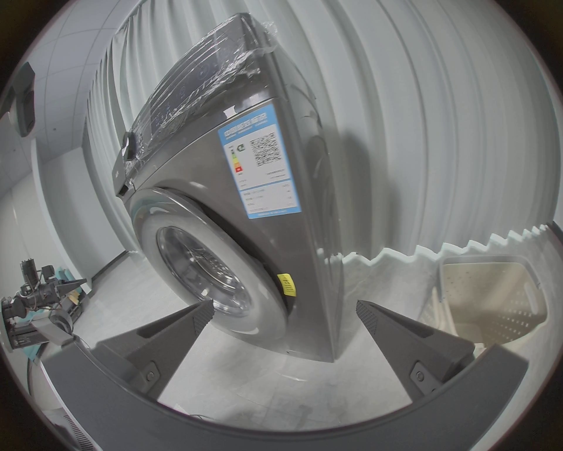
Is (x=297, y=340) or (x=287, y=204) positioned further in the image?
(x=297, y=340)

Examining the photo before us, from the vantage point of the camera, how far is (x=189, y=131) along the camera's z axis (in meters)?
0.15

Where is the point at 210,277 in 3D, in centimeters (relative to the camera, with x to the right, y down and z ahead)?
(-26.0, 18.8, 50.7)

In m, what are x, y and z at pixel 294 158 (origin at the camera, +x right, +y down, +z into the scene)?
(0.012, -0.065, 0.142)

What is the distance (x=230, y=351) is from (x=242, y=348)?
2.44 inches

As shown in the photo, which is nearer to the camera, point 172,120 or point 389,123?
point 172,120

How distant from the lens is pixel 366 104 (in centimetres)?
45.6

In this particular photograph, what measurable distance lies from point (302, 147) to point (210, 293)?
51.1cm

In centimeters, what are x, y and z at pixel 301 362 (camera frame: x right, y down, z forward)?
(7.5, 53.1, 46.3)

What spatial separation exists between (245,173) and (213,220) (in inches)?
3.99

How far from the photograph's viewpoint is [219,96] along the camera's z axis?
120mm

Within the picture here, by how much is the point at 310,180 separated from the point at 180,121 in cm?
17.9

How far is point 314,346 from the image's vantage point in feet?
1.18

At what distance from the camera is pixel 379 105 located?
0.47m

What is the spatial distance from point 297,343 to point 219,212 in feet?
1.40

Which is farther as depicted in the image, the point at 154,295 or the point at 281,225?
the point at 154,295

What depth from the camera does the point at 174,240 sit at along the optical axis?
0.40 metres

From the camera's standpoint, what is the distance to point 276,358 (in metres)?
0.50

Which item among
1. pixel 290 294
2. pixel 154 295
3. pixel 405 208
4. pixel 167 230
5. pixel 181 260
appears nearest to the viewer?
pixel 290 294

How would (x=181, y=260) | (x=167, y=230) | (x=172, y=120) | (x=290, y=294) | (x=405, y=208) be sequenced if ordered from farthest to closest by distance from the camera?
(x=405, y=208) → (x=181, y=260) → (x=167, y=230) → (x=290, y=294) → (x=172, y=120)

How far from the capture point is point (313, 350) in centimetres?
38.5

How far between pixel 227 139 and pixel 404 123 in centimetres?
71.8

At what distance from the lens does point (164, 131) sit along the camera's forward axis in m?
0.16
